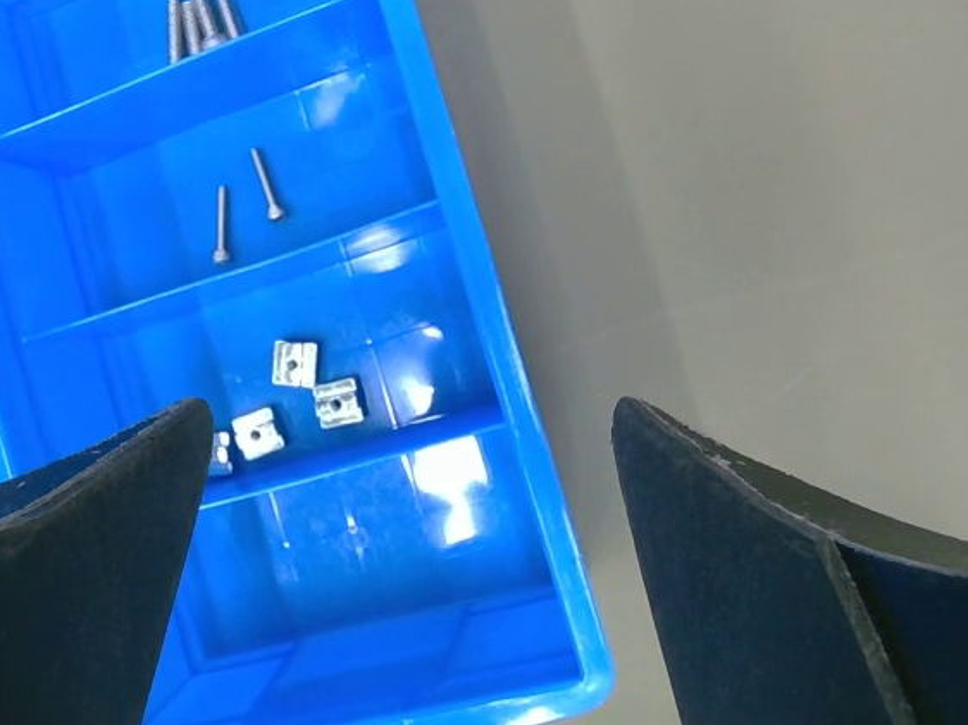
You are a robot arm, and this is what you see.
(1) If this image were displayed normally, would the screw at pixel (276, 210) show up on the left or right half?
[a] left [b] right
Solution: a
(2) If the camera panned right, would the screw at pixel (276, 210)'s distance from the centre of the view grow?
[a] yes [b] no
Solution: a
